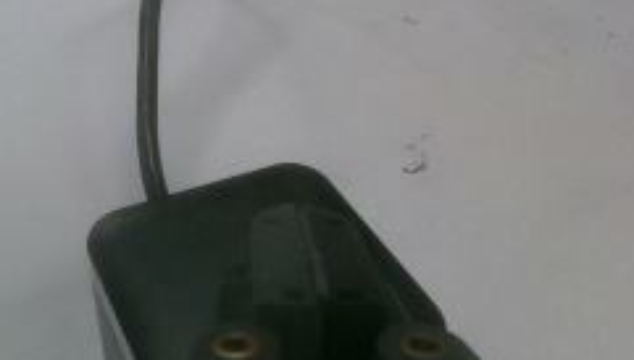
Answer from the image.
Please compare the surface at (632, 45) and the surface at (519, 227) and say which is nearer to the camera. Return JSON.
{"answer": "surface at (519, 227)"}

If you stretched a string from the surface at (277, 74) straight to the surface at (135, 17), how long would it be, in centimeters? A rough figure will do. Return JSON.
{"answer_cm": 9}

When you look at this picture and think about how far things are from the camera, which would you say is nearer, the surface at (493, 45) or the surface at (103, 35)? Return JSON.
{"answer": "surface at (103, 35)"}

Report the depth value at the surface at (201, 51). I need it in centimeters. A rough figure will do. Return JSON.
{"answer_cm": 29}

